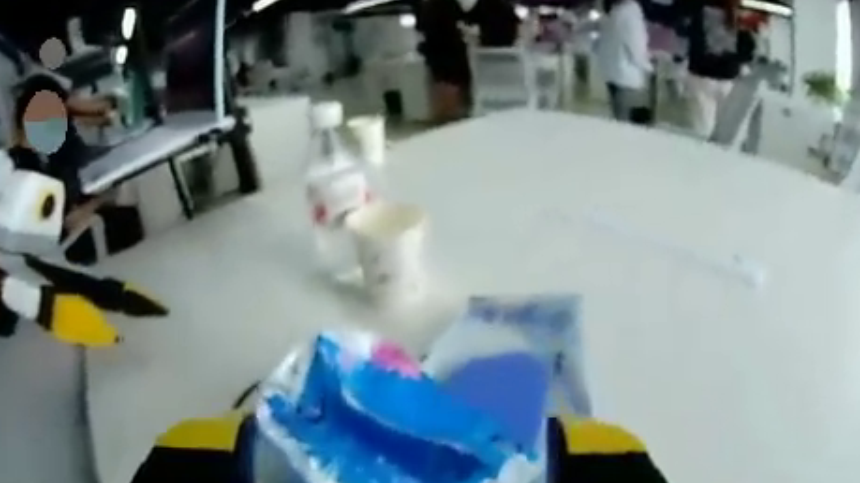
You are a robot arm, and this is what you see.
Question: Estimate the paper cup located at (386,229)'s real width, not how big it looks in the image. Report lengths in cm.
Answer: 5.6 centimeters

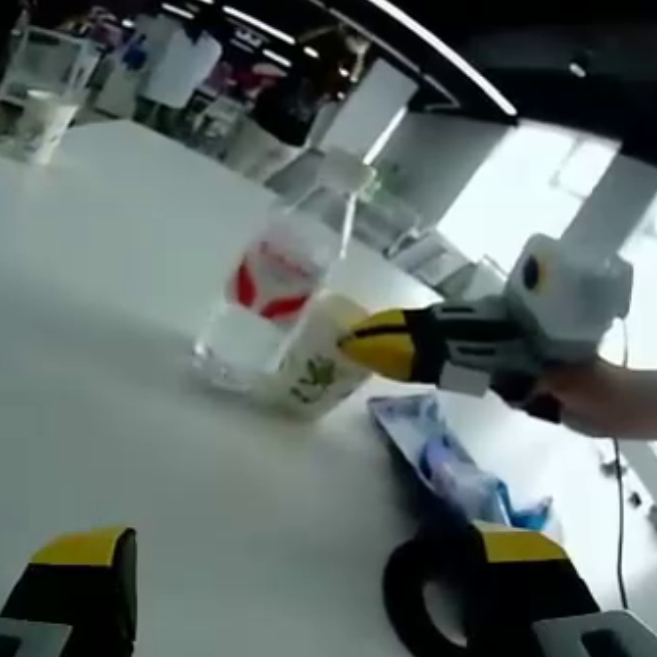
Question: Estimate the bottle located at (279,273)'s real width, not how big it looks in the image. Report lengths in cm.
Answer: 5.1 centimeters

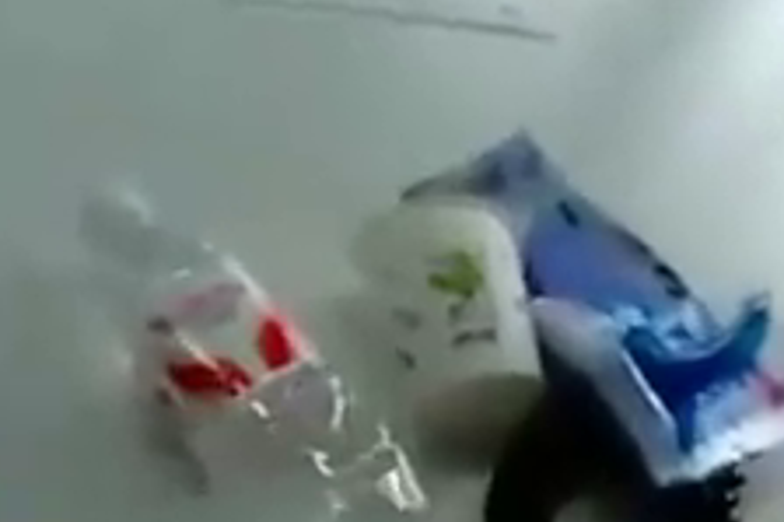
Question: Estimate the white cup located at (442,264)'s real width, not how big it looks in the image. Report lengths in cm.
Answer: 5.8 centimeters

